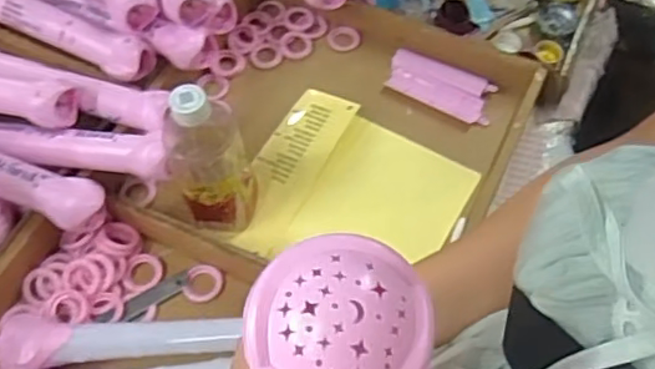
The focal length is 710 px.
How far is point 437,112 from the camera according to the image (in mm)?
793

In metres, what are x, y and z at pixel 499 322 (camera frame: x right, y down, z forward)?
(0.108, 0.086, 0.438)

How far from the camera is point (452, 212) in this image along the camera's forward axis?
74.9cm

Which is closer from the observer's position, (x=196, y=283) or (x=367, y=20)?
(x=196, y=283)

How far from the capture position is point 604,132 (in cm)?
111.0

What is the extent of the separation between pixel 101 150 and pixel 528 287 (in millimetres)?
494

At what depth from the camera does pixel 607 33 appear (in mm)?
823

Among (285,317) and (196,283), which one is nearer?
(285,317)

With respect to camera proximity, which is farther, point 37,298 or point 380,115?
point 380,115

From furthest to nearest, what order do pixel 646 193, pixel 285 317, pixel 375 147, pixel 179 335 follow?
pixel 375 147 → pixel 179 335 → pixel 646 193 → pixel 285 317

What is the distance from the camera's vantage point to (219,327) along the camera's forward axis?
0.625 metres

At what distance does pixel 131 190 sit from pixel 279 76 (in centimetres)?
20.5

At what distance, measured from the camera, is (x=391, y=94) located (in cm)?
80.8

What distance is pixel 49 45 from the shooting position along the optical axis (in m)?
0.782

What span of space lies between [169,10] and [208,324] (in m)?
0.317

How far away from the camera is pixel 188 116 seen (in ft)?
1.927

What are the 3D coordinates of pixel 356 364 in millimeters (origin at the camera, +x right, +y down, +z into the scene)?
(8, 49, 193)

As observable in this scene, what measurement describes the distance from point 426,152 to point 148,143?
0.952 ft

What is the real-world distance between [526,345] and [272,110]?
53.9 centimetres

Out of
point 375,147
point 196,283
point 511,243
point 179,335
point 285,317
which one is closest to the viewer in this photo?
point 285,317

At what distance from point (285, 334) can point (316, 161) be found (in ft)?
1.879

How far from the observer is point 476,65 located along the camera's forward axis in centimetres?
81.2

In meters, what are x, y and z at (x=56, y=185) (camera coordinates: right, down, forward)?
(-0.244, 0.000, 0.668)
